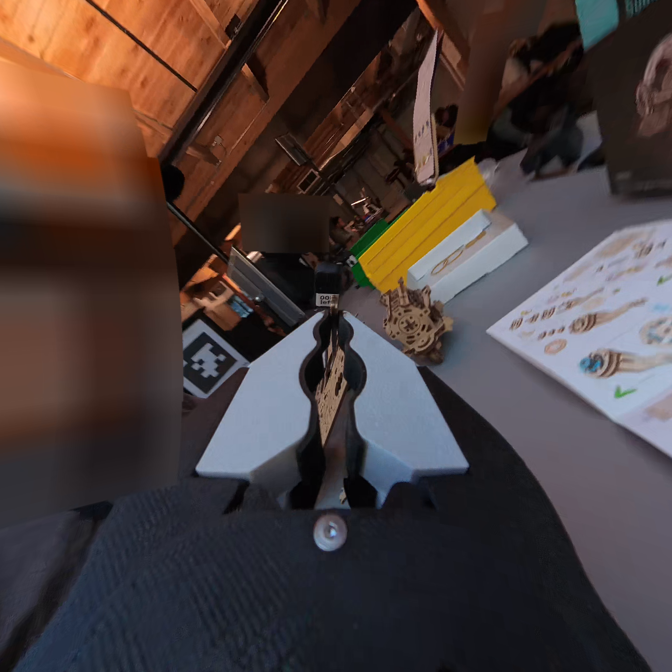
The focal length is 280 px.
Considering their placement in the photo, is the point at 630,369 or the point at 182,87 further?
the point at 182,87

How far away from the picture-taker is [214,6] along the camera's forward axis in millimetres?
2956

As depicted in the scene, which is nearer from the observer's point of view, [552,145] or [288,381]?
[288,381]

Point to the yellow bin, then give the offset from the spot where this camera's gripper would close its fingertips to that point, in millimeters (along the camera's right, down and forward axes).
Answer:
(425,232), offset (186, -198, 425)

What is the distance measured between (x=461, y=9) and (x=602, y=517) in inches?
295.42

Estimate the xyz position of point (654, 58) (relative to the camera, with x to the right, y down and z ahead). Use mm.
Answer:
(228, -199, 202)

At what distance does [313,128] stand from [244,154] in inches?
48.73

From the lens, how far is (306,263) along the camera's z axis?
121.1cm

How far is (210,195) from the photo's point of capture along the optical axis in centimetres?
495.4

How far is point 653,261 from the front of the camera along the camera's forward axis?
193mm

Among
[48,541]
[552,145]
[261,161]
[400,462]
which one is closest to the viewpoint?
[400,462]

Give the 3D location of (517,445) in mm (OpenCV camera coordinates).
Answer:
(121, 73, 189)

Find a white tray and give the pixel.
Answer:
(469, 251)

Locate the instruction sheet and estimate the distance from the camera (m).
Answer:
[596, 327], 0.190 m

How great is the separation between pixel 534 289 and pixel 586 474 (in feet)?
0.645

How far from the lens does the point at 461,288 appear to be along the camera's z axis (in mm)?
407

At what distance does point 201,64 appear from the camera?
337.7cm

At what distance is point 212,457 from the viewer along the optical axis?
0.067 m

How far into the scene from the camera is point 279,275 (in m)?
1.060

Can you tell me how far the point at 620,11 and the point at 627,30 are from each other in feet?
0.050
